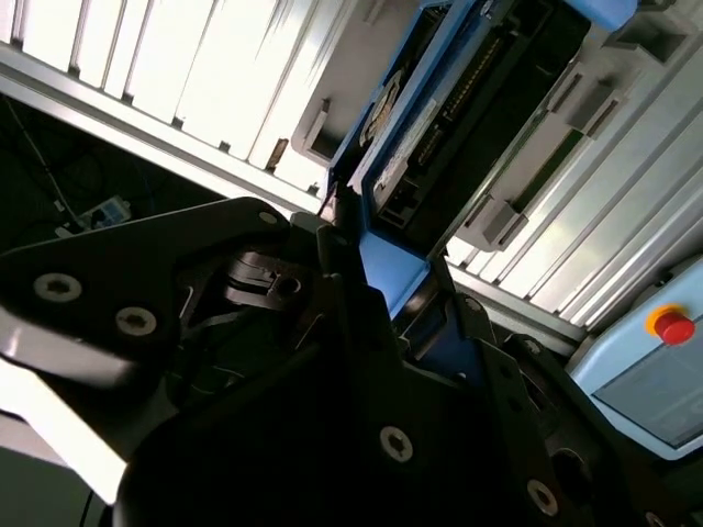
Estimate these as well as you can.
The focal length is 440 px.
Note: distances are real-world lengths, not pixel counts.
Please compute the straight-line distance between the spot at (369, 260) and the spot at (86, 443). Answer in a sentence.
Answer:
The 3D distance between the spot at (369, 260) and the spot at (86, 443) comes to 8.3 cm.
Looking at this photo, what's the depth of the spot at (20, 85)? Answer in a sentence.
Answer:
The spot at (20, 85) has a depth from the camera of 32.1 cm.
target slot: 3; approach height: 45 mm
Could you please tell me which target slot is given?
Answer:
The target slot given is 3.
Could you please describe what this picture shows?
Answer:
A dark gripper reaches towards a blue-framed device with a black interior on a ribbed metallic surface, with a light blue control panel off to the right.
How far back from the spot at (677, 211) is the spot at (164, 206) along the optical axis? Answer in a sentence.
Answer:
Subtracting the depth of the spot at (677, 211) from that of the spot at (164, 206) gives 86.0 cm.
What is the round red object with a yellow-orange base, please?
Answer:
An emergency stop button
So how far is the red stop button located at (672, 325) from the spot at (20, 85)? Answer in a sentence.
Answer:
Measured in 3D, the distance from the red stop button located at (672, 325) to the spot at (20, 85) is 57.0 cm.
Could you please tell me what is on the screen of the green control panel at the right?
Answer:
The control panel at the right is light blue, not green, and its screen shows nothing readable.
